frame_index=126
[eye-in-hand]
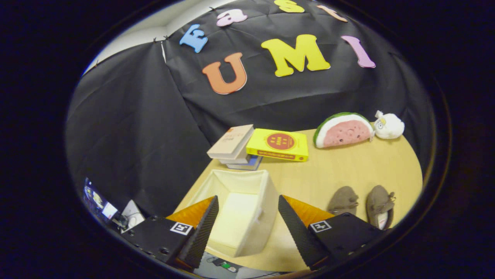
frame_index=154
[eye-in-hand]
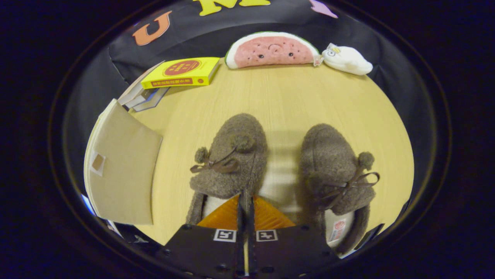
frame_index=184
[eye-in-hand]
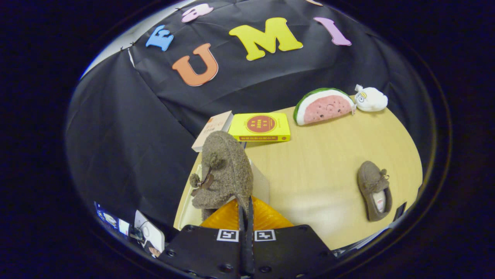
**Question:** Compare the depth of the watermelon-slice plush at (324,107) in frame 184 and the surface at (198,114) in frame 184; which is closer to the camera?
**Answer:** The nearer one is the watermelon-slice plush at (324,107) in frame 184.

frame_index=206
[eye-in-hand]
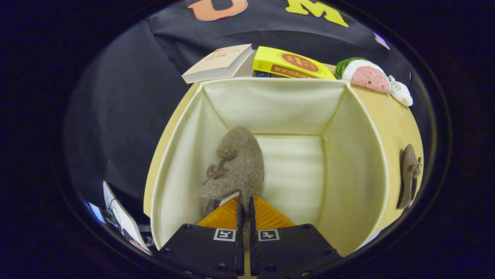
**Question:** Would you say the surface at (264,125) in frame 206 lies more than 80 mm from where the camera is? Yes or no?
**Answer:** yes

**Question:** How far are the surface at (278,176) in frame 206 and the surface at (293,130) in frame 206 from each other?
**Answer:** It's about 93 mm.

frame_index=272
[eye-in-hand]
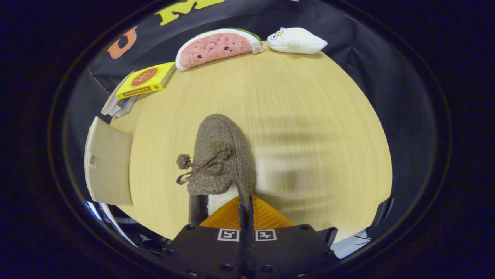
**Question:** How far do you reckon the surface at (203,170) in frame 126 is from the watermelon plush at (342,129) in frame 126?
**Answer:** The distance is about 1089 mm.

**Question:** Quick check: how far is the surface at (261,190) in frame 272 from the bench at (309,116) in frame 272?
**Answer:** Best guess: 173 mm.

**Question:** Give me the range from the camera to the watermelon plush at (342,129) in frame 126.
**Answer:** Roughly 420 mm.

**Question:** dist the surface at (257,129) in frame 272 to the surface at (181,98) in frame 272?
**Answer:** That's roughly 242 mm.

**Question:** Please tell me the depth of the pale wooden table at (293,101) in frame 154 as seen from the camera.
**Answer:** I'd estimate 246 mm.

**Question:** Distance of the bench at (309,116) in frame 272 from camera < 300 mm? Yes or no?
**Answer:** yes

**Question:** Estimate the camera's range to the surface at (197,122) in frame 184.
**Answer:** Its depth is about 958 mm.

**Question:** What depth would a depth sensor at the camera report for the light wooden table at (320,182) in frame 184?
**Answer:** It's roughly 319 mm from the lens.

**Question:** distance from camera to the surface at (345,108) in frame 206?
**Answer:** The surface at (345,108) in frame 206 sits about 115 mm away.

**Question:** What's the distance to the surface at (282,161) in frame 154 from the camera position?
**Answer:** Close to 182 mm.

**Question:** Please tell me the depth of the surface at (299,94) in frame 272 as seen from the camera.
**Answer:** Around 240 mm.

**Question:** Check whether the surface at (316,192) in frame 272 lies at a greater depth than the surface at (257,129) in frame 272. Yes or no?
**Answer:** no

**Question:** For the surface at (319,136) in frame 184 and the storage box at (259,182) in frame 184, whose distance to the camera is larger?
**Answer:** My answer is the surface at (319,136) in frame 184.

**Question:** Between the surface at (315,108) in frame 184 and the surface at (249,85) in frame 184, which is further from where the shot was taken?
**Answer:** That's the surface at (249,85) in frame 184.

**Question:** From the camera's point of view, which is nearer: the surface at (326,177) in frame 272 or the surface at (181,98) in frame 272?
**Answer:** The surface at (326,177) in frame 272 is closest.

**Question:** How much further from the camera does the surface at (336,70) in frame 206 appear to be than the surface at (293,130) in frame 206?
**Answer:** My estimate is 93 mm.

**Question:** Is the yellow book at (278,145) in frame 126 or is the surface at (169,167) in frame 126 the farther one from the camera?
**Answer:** The surface at (169,167) in frame 126 lies farther out.

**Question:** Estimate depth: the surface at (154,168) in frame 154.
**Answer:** It's roughly 206 mm from the lens.

